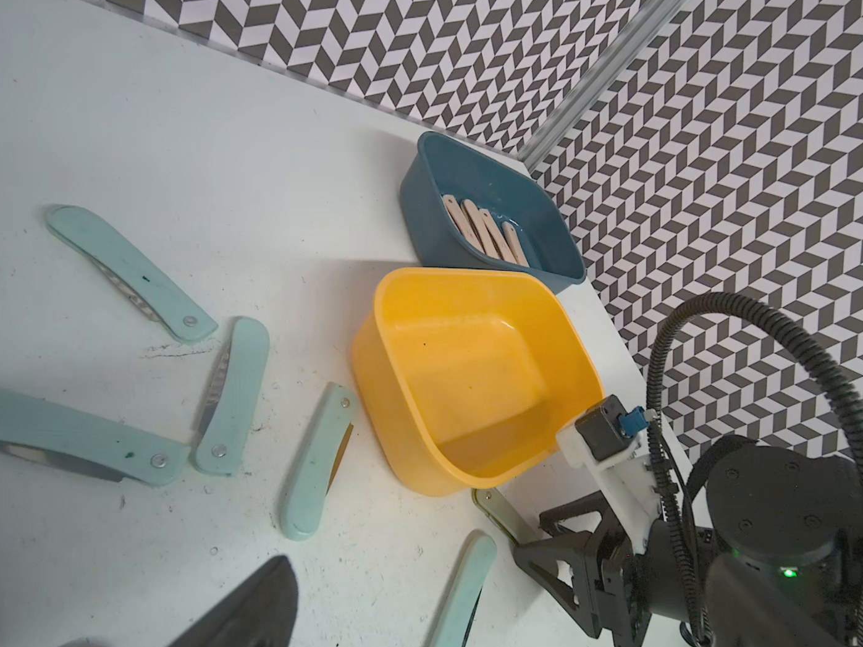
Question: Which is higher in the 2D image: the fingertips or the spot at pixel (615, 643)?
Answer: the fingertips

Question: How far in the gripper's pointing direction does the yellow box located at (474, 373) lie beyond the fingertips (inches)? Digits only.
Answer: 11.4

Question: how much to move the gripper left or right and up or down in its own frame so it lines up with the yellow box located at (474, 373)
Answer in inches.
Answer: 0.3 left, 5.3 down

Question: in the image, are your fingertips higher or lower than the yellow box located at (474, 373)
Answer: lower

